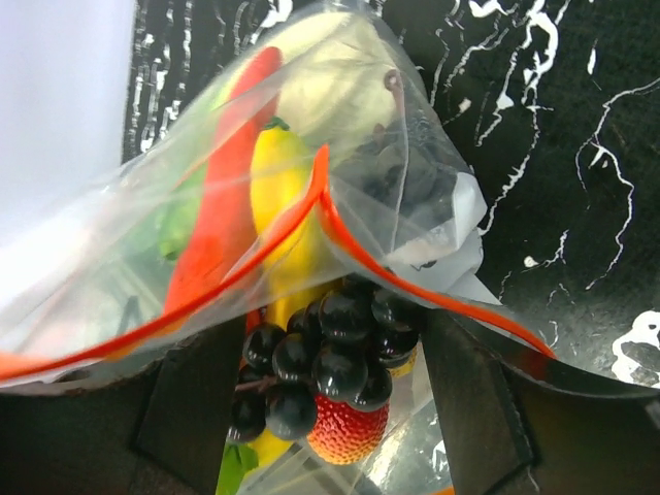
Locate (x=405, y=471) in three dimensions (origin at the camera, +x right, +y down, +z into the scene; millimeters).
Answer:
(48, 148, 270)

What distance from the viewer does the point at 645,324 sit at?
6.96 inches

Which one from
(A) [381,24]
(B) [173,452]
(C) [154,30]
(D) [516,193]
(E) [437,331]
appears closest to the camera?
(B) [173,452]

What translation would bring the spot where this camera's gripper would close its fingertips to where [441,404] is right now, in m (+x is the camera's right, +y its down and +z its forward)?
(0.034, 0.026, -0.029)

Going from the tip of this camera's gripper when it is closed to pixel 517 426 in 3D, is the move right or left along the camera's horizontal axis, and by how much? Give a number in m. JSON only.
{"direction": "right", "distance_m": 0.034}

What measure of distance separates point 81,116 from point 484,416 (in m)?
0.587

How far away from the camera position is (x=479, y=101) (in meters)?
0.213

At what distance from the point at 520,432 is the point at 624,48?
181 millimetres

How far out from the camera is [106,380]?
73mm

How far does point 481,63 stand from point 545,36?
0.031m

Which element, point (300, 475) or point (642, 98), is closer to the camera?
point (642, 98)

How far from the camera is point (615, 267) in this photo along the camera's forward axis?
182mm

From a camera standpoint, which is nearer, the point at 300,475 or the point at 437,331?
the point at 437,331

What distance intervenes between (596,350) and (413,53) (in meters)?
0.186

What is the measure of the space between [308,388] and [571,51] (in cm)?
18.8

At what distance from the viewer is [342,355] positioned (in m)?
0.135

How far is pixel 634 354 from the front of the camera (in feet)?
0.591

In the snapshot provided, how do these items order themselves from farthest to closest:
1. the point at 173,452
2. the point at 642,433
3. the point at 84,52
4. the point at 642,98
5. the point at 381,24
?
the point at 84,52, the point at 381,24, the point at 642,98, the point at 173,452, the point at 642,433

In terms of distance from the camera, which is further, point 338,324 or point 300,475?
point 300,475

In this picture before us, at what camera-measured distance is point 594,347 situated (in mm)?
190

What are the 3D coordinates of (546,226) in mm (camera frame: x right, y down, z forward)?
(105, -13, 198)

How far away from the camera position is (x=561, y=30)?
0.607 feet

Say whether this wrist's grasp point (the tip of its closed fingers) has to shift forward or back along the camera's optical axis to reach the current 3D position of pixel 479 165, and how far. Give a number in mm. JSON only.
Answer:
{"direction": "forward", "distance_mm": 67}

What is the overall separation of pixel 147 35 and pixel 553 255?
0.449 meters

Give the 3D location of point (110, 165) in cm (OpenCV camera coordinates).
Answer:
(-29.3, -11.3, 52.5)

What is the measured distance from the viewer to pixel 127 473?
69 mm

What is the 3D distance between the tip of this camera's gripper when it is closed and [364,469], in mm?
203
